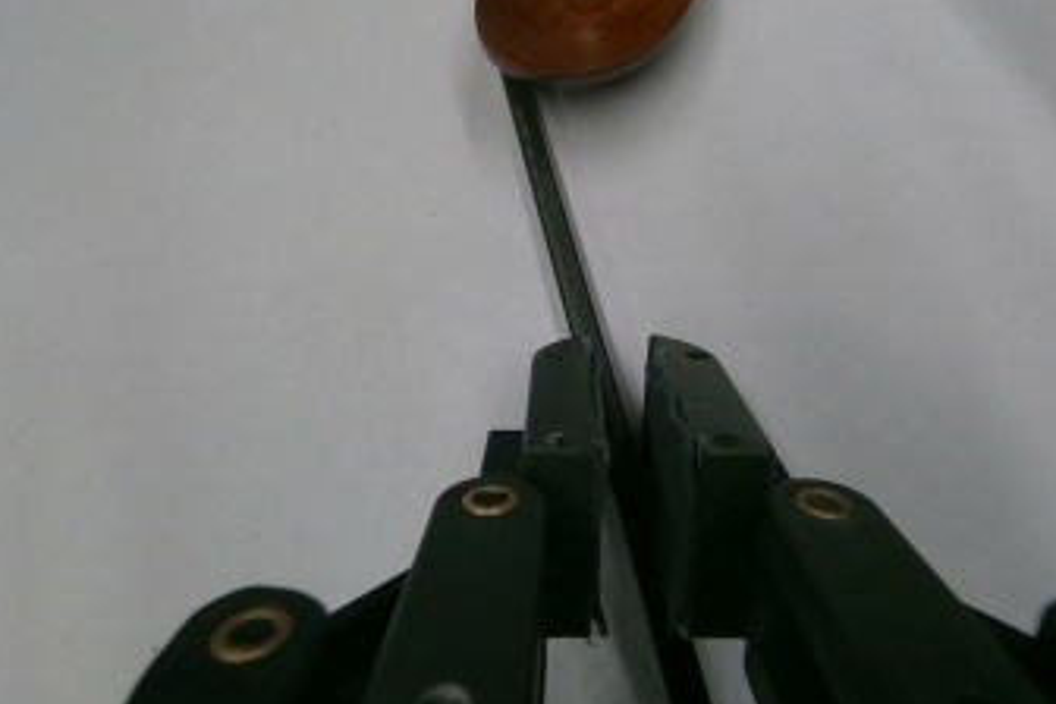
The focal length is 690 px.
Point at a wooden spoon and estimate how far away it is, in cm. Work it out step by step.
Position in the image: (576, 20)
Opposite edges: (479, 23), (677, 23)
Apparent size = 677 − 479 = 198 px
Actual size ≈ 3.7 cm
Distance from the camera = focal length × actual size / apparent size = 690 × 3.7 / 198 = 12.9 cm
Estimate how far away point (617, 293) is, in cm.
12.0
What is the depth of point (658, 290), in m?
0.120
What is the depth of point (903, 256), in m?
0.119
